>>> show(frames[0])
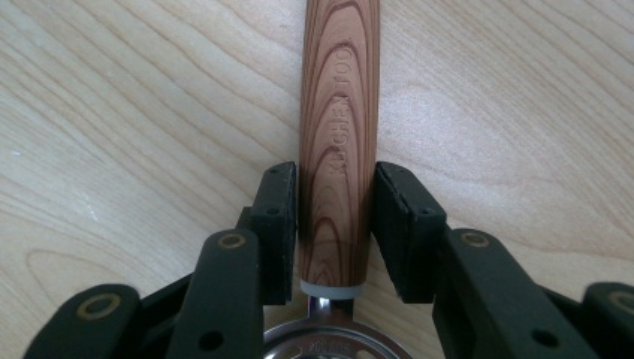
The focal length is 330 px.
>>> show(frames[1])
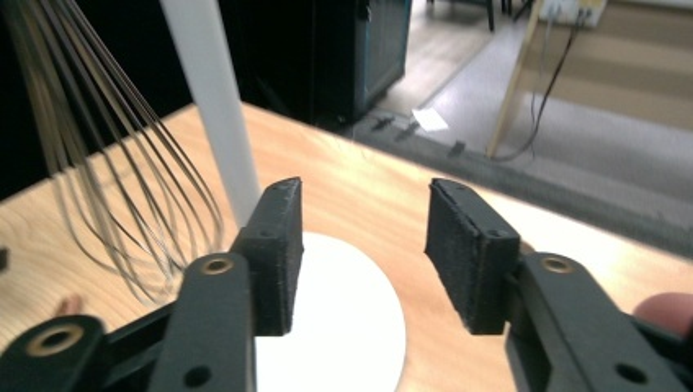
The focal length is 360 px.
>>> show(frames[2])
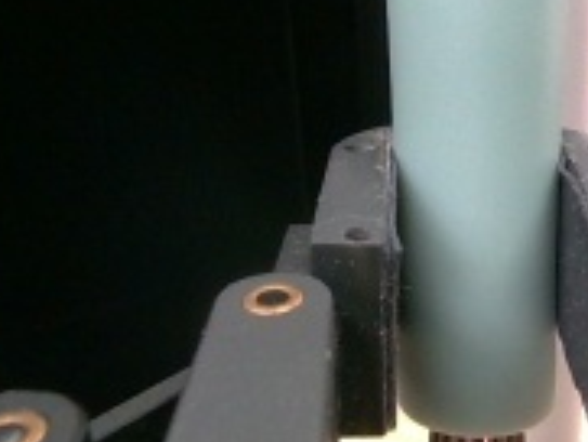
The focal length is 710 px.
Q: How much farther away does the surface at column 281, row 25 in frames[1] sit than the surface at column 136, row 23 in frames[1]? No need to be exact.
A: 32cm
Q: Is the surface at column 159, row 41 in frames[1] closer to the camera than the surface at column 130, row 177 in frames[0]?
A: No
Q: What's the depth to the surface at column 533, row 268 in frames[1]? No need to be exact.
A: 7cm
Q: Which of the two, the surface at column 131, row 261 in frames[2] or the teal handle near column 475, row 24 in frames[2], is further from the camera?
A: The surface at column 131, row 261 in frames[2]
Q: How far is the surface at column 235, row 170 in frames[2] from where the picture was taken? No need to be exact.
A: 133cm
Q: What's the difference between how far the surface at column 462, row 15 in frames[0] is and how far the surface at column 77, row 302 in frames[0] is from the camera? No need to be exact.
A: 5cm
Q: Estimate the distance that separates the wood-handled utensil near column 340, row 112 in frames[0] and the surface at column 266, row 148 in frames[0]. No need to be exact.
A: 4cm
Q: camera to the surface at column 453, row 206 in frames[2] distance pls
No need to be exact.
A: 9cm
